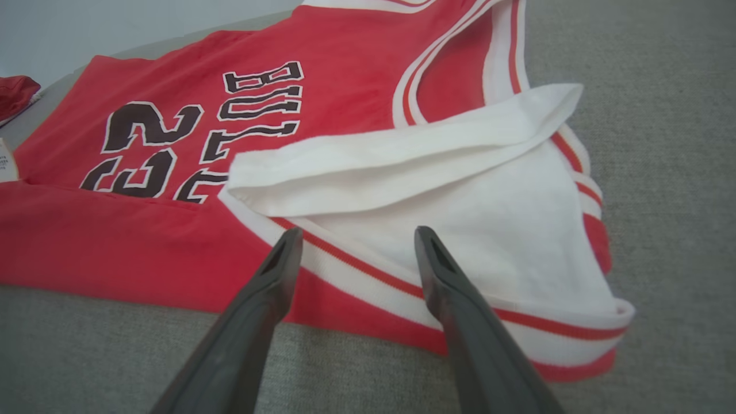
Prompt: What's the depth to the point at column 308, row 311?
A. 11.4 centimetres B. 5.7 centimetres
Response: A

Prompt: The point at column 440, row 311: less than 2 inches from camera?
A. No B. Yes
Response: A

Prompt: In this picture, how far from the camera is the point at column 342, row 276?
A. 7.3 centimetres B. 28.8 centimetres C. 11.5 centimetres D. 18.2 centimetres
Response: C

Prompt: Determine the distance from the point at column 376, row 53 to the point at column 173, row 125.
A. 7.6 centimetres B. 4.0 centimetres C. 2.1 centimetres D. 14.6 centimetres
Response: D

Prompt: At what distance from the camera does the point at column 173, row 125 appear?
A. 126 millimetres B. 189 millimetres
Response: B

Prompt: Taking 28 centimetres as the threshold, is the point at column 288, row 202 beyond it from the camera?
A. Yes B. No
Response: B

